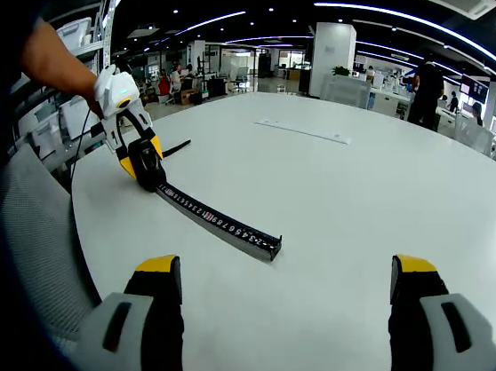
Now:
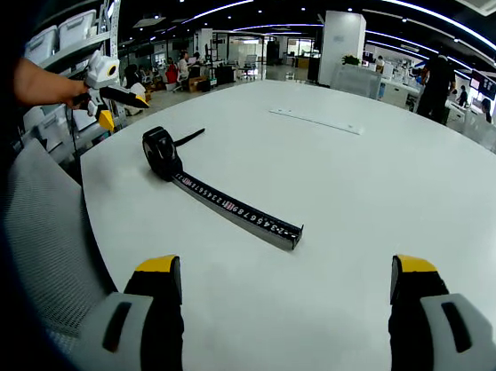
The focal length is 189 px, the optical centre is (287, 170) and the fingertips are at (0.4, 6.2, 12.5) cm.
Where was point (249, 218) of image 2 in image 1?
[227, 229]
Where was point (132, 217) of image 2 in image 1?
[117, 226]
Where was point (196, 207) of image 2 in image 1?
[177, 217]
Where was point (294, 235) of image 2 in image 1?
[272, 246]
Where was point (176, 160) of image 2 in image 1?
[160, 170]
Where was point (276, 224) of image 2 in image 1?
[255, 235]
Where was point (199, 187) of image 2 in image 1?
[181, 198]
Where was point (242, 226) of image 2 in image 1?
[220, 237]
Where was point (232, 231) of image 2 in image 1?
[212, 241]
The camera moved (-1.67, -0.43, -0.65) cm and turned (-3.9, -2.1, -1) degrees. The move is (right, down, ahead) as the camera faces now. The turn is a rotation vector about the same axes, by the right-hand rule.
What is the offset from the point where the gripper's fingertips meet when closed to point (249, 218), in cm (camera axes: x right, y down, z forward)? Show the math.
Match in image 1: (227, 229)
Lens distortion: too large to triangulate
Estimated depth ≈ 22.7 cm
Right of the camera ≈ -4.7 cm
Down from the camera ≈ 6.0 cm
From the fingertips = (right, down, depth) - fingertips = (-4.7, 6.0, 22.7) - (0.4, 6.2, 12.5) = (-5.1, -0.2, 10.2) cm
Between the fingers? no
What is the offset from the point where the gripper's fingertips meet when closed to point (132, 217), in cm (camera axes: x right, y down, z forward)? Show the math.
Match in image 1: (117, 226)
Lens distortion: too large to triangulate
Estimated depth ≈ 21.1 cm
Right of the camera ≈ -23.7 cm
Down from the camera ≈ 7.2 cm
From the fingertips = (right, down, depth) - fingertips = (-23.7, 7.2, 21.1) - (0.4, 6.2, 12.5) = (-24.1, 1.0, 8.6) cm
Between the fingers? no
